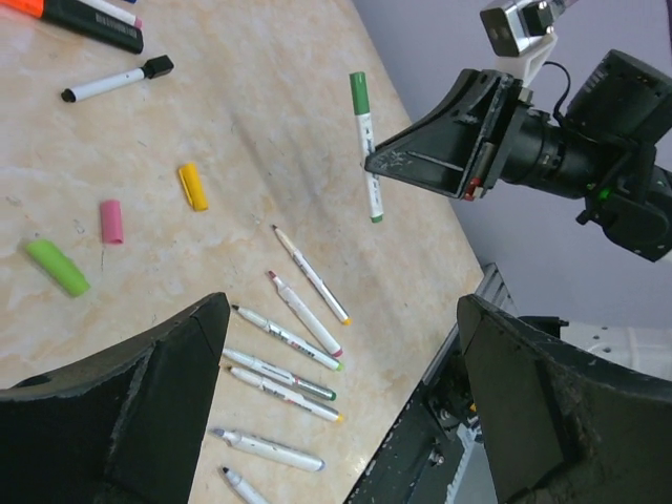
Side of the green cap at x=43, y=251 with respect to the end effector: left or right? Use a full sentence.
With the gripper as reference, the green cap at x=43, y=251 sits to the left.
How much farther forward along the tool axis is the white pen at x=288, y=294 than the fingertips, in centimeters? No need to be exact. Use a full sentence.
Projected onto the approach axis, the distance from the fingertips to the white pen at x=288, y=294 comes to 14 centimeters.
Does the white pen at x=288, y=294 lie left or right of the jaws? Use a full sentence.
Relative to the end effector, the white pen at x=288, y=294 falls on the left.
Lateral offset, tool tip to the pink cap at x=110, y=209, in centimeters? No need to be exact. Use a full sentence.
The arm's lateral step to align the jaws with the pink cap at x=110, y=209 is 17 centimeters to the left.
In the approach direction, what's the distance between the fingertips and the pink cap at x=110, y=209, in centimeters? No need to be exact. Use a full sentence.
Measured along the approach axis, the fingertips are short of the pink cap at x=110, y=209 by 13 centimeters.
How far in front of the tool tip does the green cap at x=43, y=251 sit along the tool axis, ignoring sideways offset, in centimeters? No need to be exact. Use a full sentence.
The remaining forward travel before the fingers are even with the green cap at x=43, y=251 is 8 centimeters.
